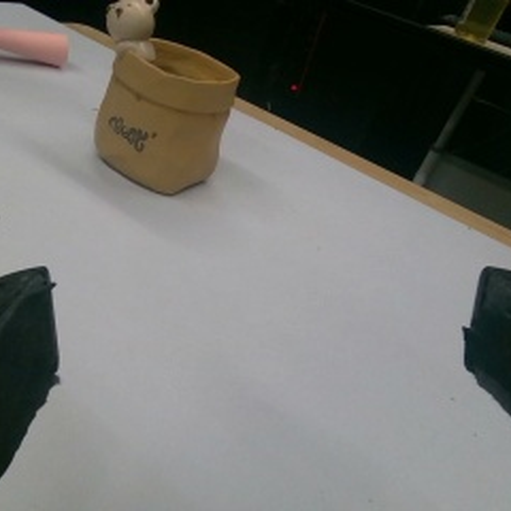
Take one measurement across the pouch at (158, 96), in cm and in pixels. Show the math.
Actual size ~ 7.9 cm
Opposite edges: (107, 91), (234, 105)
Size in pixels = sqrt((234 - 107)**2 + (105 - 91)**2) = 128 px
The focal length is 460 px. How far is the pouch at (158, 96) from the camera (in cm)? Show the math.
Distance = focal length * actual size / size in pixels = 460 * 7.9 / 128 = 28.4 cm
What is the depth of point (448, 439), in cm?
19.8
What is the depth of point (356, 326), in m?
0.242
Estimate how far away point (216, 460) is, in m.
0.162
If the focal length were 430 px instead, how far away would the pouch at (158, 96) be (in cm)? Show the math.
Distance = focal length * actual size / size in pixels = 430 * 7.9 / 128 = 26.5 cm
